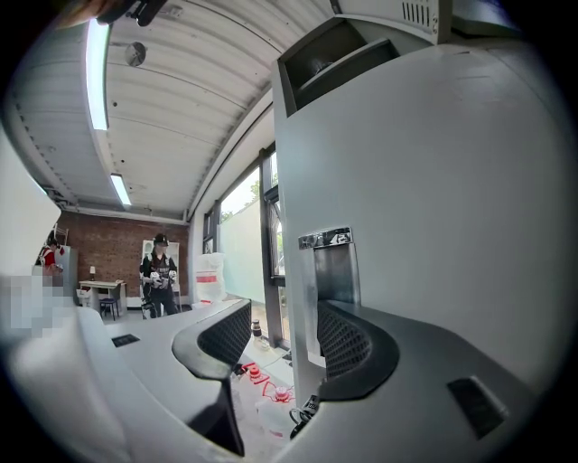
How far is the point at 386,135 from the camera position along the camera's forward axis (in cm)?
8.1

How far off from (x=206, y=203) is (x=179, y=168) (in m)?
1.009

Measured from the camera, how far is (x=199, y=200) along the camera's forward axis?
2.757 meters

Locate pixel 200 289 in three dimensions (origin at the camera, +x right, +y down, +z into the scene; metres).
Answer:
(-0.783, 0.522, 1.074)

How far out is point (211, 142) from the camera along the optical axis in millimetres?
1578

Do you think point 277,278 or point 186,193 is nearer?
point 277,278

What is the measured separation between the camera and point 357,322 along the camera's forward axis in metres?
0.053

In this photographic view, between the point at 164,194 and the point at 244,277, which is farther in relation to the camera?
the point at 164,194

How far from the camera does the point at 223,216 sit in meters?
2.482

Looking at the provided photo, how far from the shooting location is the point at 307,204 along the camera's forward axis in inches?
4.85

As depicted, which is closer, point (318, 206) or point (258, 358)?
point (318, 206)

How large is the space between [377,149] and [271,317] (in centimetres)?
140.6

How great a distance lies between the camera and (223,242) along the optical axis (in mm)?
2359

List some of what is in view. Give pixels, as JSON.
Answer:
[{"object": "handle", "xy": [330, 272]}]

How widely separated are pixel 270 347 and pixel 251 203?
1.693 m

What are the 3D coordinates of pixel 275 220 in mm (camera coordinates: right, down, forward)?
(-121, -126, 1377)

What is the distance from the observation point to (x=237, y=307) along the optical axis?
0.084 m

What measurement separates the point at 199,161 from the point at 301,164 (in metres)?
2.507
